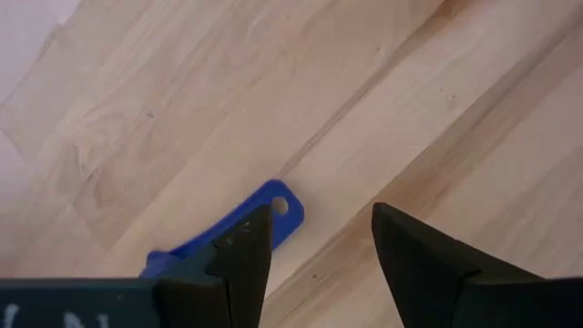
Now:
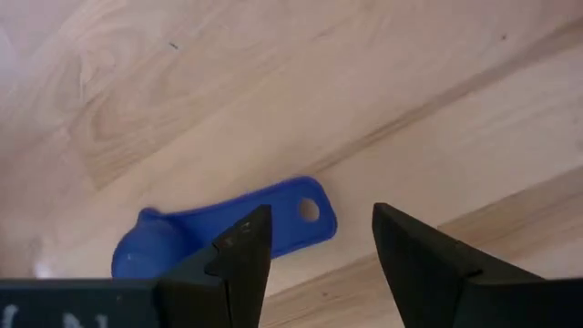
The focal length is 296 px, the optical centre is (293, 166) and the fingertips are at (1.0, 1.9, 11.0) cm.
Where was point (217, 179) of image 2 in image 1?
[206, 208]
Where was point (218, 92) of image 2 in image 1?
[192, 140]
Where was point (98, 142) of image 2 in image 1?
[101, 208]
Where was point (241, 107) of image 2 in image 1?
[212, 146]
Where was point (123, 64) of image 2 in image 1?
[113, 139]
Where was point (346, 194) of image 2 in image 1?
[307, 187]
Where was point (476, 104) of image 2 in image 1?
[375, 97]
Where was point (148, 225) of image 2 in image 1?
[156, 262]
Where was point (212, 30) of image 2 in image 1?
[178, 96]
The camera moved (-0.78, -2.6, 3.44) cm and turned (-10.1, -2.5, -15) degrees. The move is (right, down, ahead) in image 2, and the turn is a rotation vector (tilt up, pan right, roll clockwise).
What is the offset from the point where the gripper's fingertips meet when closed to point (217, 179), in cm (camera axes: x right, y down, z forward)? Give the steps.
In image 1: (206, 208)
Lens distortion: small
Without the rotation = (206, 208) rotated by (10.1, 2.5, 15) degrees = (219, 134)
Parallax in y = 134 - 179 = -45 px
Pixels from centre = 134 - 166 = -32 px
Depth = (focal length · move down - pixels from centre · move ahead) / parallax = (296 · (-2.6) - (-32) · 3.44) / (-45) = (-769.6 - (-110.08)) / (-45) = -659.52 / (-45) = 14.7 cm
Right of the camera = (x - centre x) · depth / focal length = (217 - 293) · 14.7 / 296 = -3.8 cm
Down from the camera = (y - centre y) · depth / focal length = (179 - 166) · 14.7 / 296 = 0.6 cm
From the fingertips = (right, down, depth) - fingertips = (-3.8, 0.6, 14.7) - (1.0, 1.9, 11.0) = (-4.8, -1.3, 3.7) cm
Between the fingers? no
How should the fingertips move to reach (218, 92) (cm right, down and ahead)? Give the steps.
In image 1: (192, 140)
Lens distortion: small
Without the rotation = (192, 140) rotated by (10.1, 2.5, 15) degrees = (220, 63)
Parallax in y = 63 - 92 = -29 px
Pixels from centre = 63 - 166 = -103 px
Depth = (focal length · move down - pixels from centre · move ahead) / parallax = (296 · (-2.6) - (-103) · 3.44) / (-29) = (-769.6 - (-354.32)) / (-29) = -415.28 / (-29) = 14.3 cm
Right of the camera = (x - centre x) · depth / focal length = (218 - 293) · 14.3 / 296 = -3.6 cm
Down from the camera = (y - centre y) · depth / focal length = (92 - 166) · 14.3 / 296 = -3.6 cm
From the fingertips = (right, down, depth) - fingertips = (-3.6, -3.6, 14.3) - (1.0, 1.9, 11.0) = (-4.6, -5.5, 3.3) cm
Between the fingers? no
